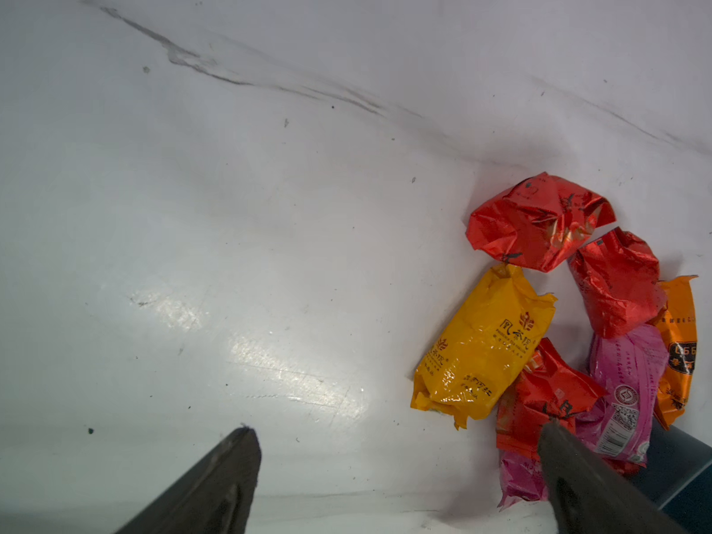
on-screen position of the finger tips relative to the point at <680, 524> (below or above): Above.
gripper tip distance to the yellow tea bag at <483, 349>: 11.6 centimeters.
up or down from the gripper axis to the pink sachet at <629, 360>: Down.
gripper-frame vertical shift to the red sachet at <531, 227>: 3.0 centimeters up.
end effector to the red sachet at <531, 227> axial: 9.7 centimeters.
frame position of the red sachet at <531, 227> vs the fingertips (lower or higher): Higher.
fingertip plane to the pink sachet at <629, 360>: 12.0 centimeters.
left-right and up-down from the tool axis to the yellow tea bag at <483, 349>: 6.5 centimeters right, 4.3 centimeters down.
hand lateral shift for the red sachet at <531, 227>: 8.4 centimeters right.
